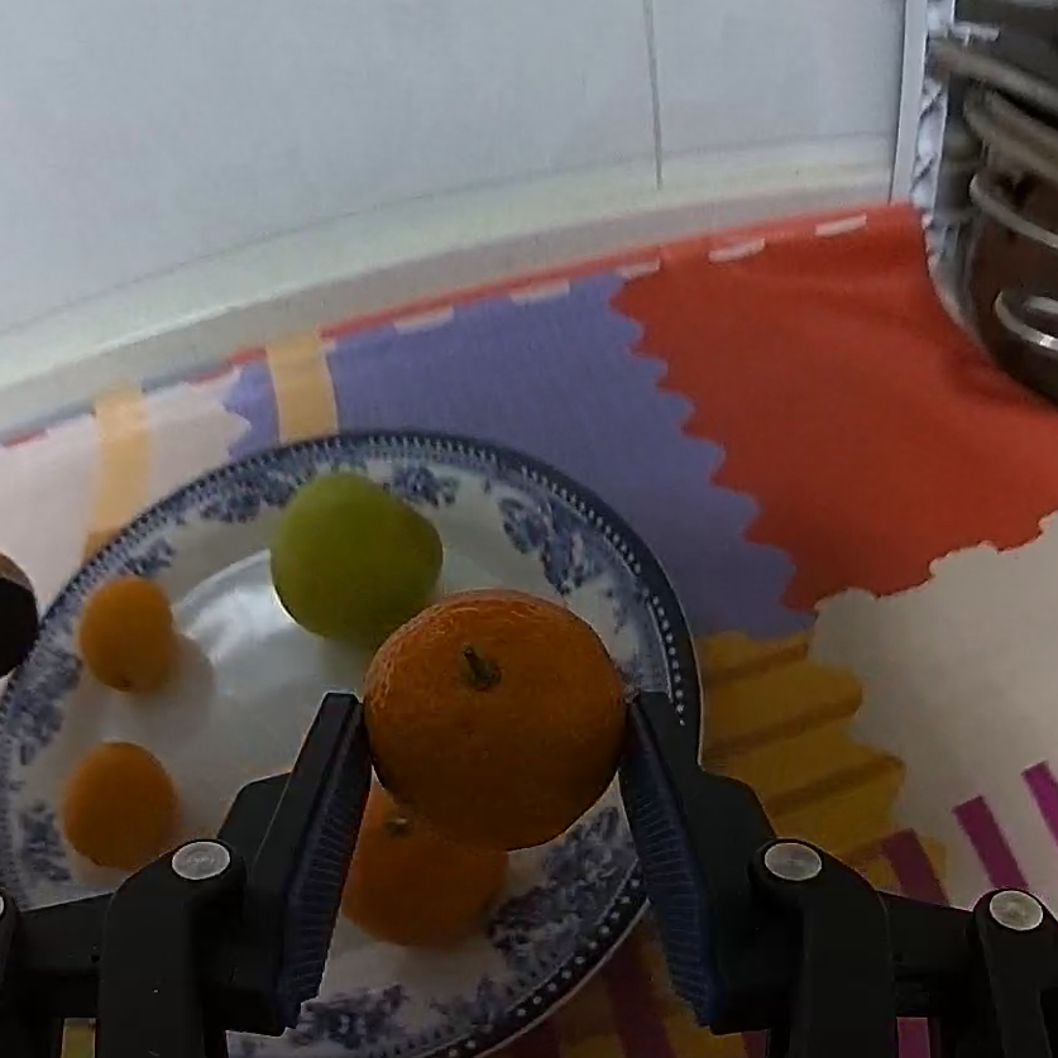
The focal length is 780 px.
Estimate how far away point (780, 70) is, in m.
0.300
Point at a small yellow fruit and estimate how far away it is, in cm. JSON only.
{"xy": [128, 617], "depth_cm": 22.1}
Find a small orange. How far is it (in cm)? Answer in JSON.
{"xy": [493, 703], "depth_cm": 10.2}
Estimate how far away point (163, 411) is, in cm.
32.7
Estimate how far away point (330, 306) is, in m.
0.327
